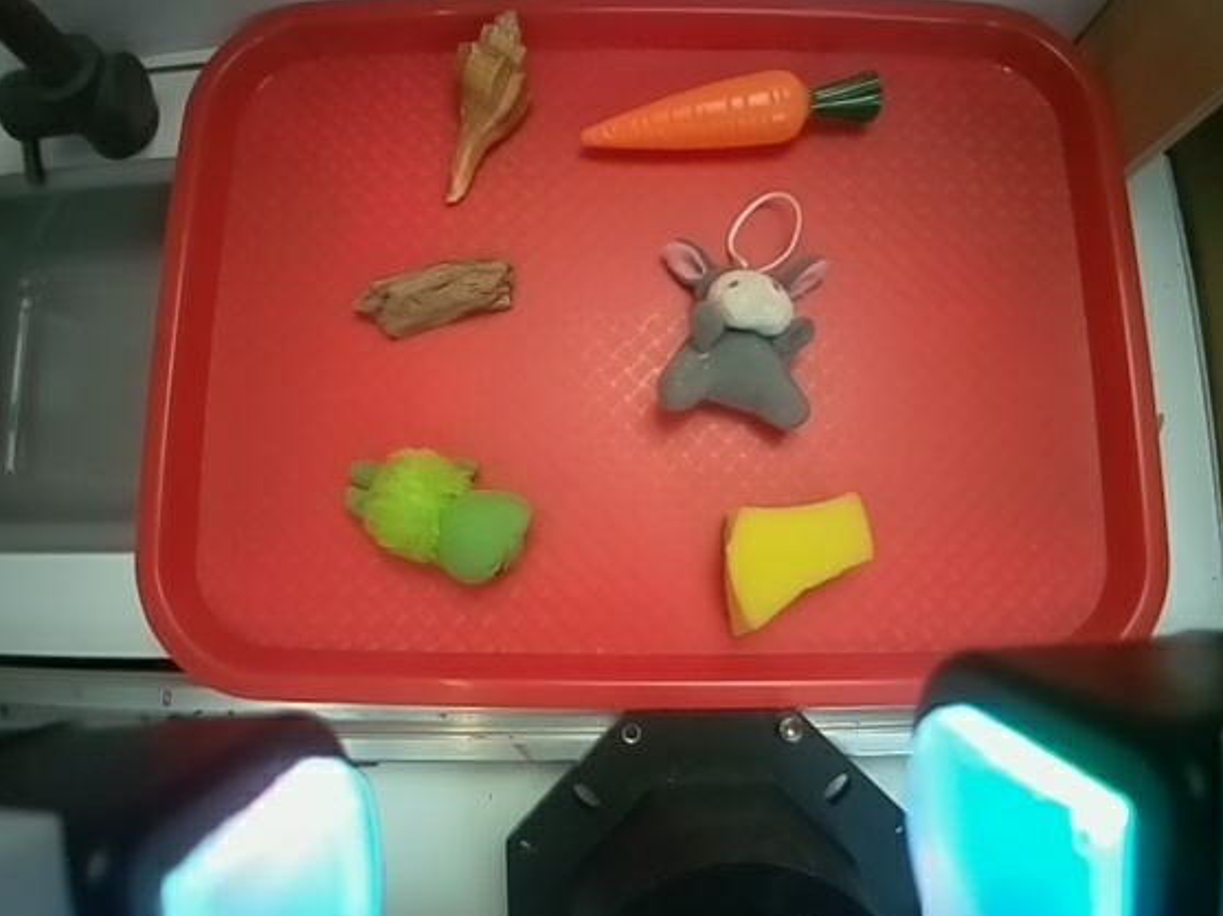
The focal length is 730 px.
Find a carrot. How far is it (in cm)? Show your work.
Position in the image: (719, 113)
Edge pixels: (584, 145), (881, 86)
Size in the image = sqrt((881 - 584)^2 + (145 - 86)^2) = 303 px
Physical size: about 12.7 cm
Distance = focal length * physical size / size in the image = 730 * 12.7 / 303 = 30.6 cm
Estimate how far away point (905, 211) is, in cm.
31.1
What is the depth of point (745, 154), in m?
0.31
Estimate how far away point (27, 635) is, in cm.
28.4
